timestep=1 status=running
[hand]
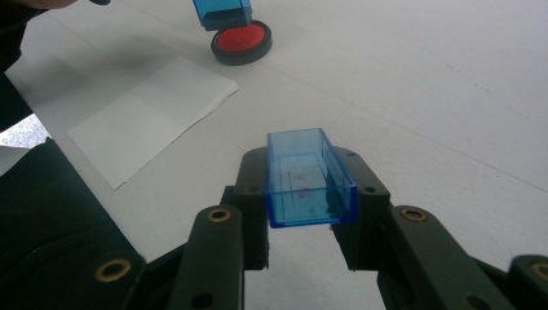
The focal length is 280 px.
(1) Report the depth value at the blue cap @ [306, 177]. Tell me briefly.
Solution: Approximately 87 mm.
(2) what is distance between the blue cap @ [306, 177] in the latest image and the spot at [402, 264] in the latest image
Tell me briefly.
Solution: Estimated: 36 mm.
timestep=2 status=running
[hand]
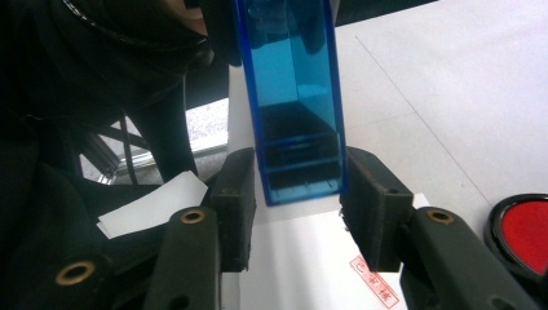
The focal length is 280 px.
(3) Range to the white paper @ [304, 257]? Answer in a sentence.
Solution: Its depth is about 202 mm.
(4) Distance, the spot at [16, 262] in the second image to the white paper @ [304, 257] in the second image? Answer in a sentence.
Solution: It's about 212 mm.
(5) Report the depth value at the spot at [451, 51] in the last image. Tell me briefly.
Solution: Estimated at 340 mm.
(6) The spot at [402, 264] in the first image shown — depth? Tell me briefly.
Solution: About 60 mm.
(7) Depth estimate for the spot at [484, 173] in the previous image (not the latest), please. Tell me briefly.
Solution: 187 mm, roughly.
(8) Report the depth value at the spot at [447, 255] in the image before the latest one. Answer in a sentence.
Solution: I'd say 57 mm.
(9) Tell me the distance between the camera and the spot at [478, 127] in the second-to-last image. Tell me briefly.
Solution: Roughly 208 mm.
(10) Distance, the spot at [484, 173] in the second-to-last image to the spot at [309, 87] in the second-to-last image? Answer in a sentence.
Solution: It's about 153 mm.
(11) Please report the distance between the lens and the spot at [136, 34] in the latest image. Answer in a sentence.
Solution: The depth is 240 mm.
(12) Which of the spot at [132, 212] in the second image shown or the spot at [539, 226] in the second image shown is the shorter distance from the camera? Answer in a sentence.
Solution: It looks like the spot at [539, 226] in the second image shown is nearer.
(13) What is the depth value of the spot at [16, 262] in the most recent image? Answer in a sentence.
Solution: I'd say 206 mm.
